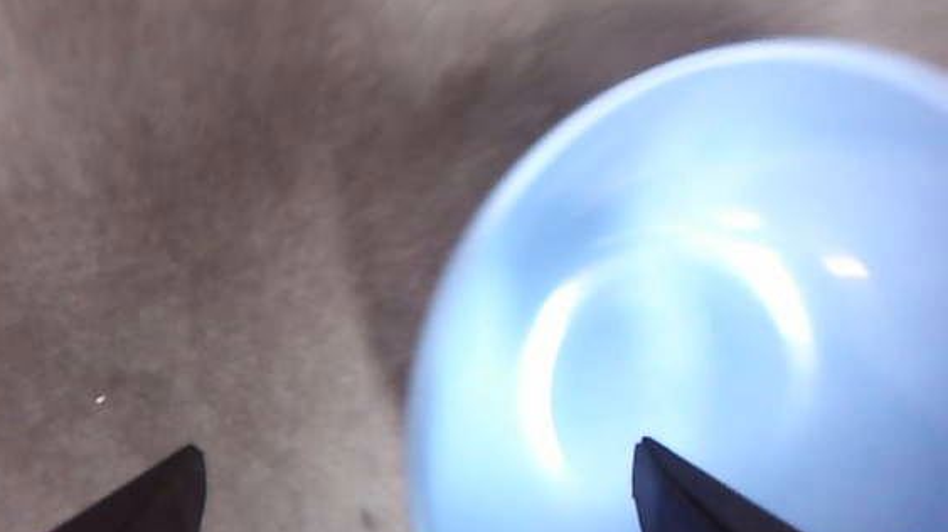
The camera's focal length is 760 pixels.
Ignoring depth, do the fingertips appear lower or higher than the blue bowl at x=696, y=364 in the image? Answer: The fingertips are lower in the image.
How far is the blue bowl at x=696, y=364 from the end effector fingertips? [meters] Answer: Looks like 0.081 meters.
